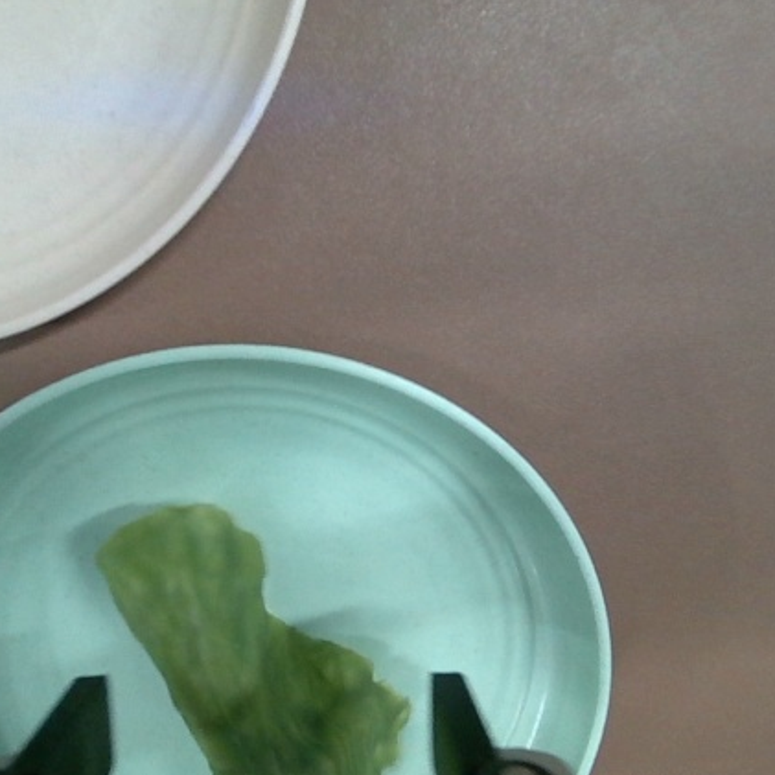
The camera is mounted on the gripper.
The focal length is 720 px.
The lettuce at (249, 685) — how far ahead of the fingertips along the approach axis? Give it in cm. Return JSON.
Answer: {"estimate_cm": 3.0}
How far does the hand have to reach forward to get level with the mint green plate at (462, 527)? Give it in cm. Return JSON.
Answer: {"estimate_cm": 4.5}
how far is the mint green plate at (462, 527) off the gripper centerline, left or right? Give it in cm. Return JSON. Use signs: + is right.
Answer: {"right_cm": 5.3}
